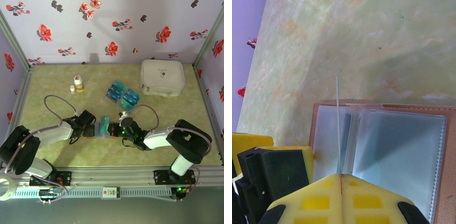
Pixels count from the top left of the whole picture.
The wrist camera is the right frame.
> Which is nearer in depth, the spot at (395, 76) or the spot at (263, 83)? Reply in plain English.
The spot at (395, 76) is the nearer one.
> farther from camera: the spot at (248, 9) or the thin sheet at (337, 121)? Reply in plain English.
The spot at (248, 9) is further.
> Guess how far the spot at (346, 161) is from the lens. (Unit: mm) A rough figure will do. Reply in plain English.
Around 160mm.
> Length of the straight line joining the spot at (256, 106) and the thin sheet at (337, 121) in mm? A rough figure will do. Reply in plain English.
Roughly 308mm.
